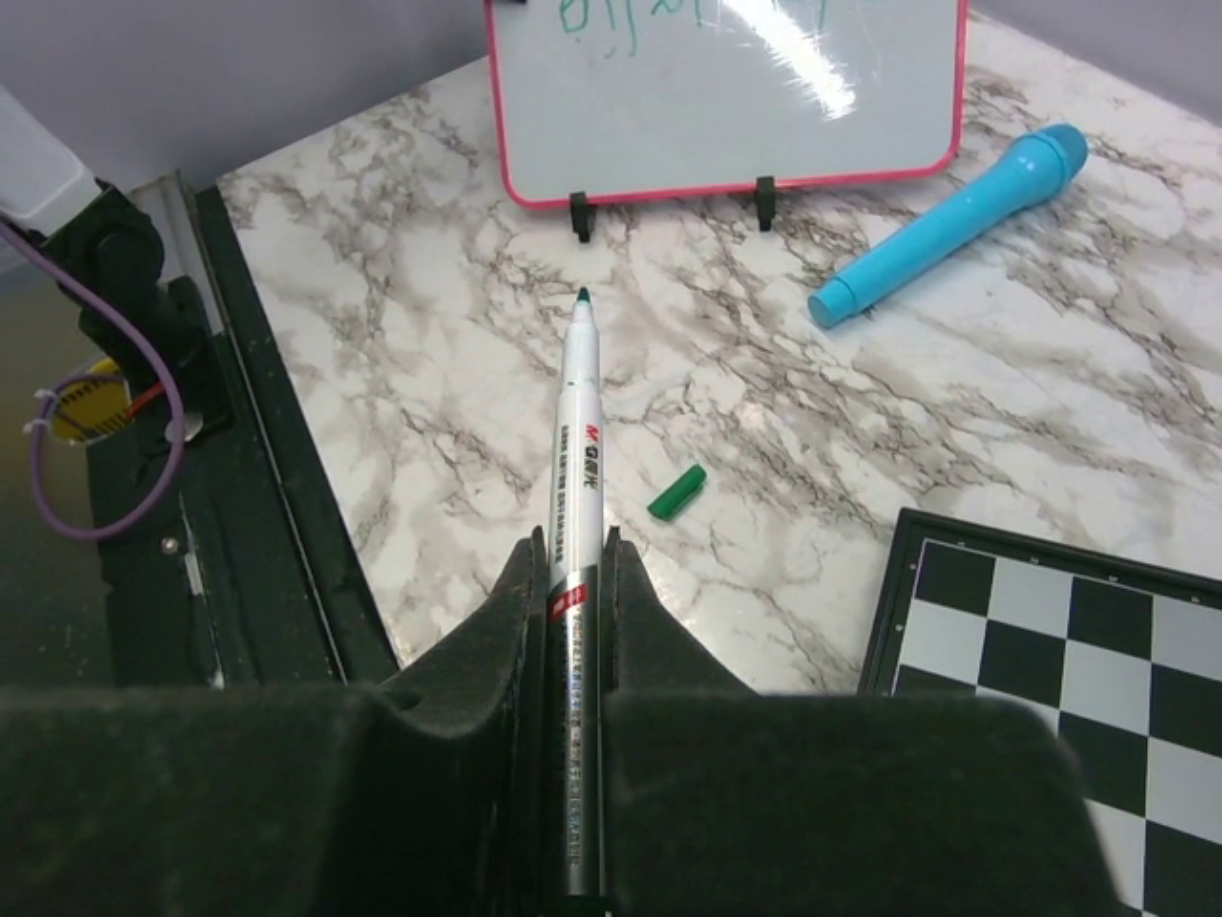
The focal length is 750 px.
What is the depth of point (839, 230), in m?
0.566
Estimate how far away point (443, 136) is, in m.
0.730
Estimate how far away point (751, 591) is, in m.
0.418
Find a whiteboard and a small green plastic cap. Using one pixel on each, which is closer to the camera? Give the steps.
Whiteboard: at (631, 100), depth: about 55.7 cm
Small green plastic cap: at (684, 488), depth: about 45.3 cm
Depths: 45.3 < 55.7
Closer to the camera: small green plastic cap
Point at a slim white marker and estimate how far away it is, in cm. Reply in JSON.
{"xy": [575, 545], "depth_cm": 12.9}
